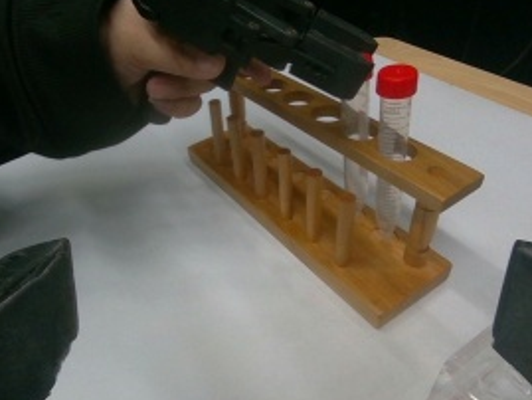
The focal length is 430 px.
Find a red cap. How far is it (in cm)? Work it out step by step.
Position in the image: (396, 76)
Edge pixels: (378, 81), (416, 81)
Apparent size = 416 − 378 = 38 px
Real size ≈ 1.9 cm
Distance = focal length × real size / apparent size = 430 × 1.9 / 38 = 21.5 cm
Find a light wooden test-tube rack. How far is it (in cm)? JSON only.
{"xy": [382, 272], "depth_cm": 27.7}
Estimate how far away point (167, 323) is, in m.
0.281
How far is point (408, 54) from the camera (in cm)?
59.7
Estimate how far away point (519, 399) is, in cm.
16.0
